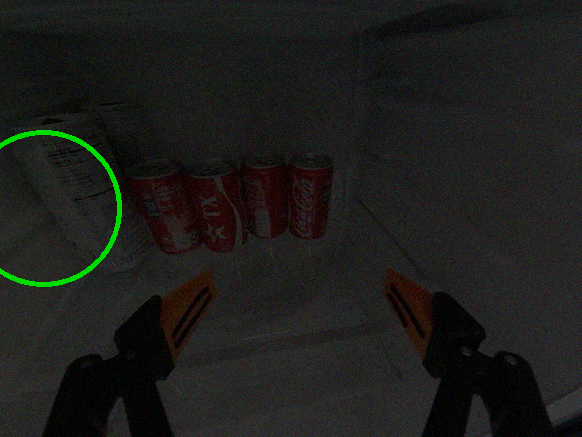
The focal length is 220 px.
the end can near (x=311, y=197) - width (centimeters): 5.2
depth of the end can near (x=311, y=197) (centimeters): 26.1
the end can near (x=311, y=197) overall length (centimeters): 11.3
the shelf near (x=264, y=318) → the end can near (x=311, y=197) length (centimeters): 25.3
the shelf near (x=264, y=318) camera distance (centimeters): 39.1
